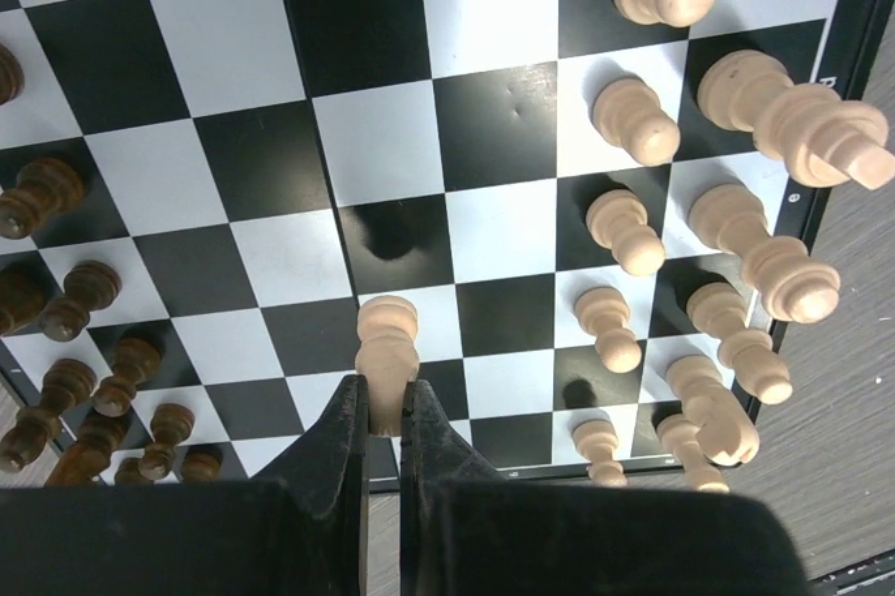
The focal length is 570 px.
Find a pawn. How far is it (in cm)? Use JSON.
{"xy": [620, 228], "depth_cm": 15.0}
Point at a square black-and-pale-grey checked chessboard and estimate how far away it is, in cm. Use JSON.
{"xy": [335, 150], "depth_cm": 15.4}
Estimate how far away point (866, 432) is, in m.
0.241
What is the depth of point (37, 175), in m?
0.151
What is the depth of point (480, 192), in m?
0.161
